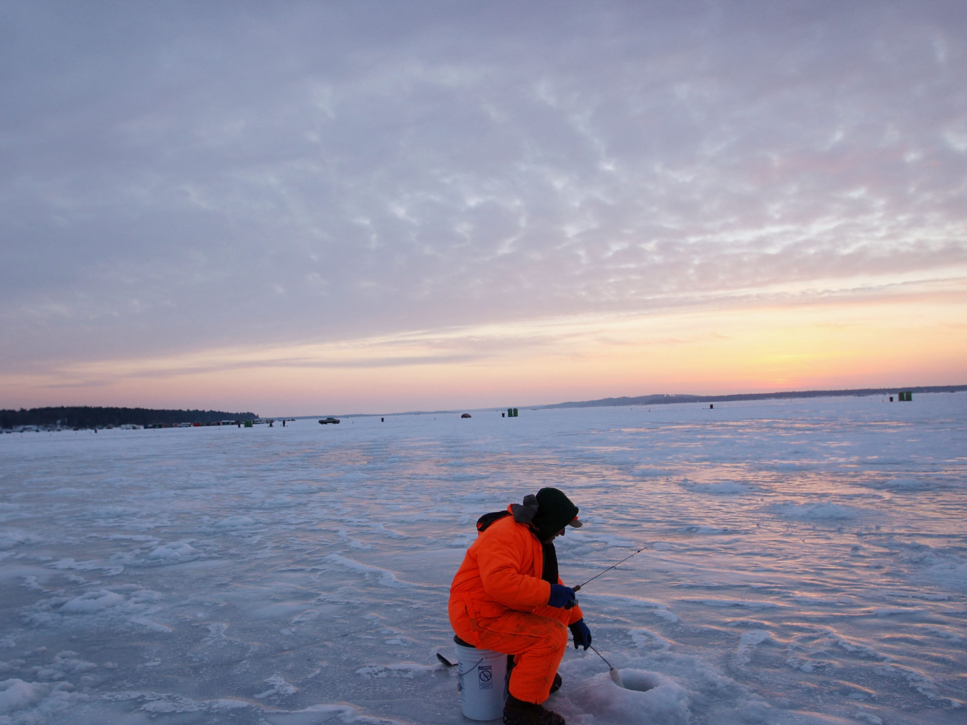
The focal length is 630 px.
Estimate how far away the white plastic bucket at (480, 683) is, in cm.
302.9
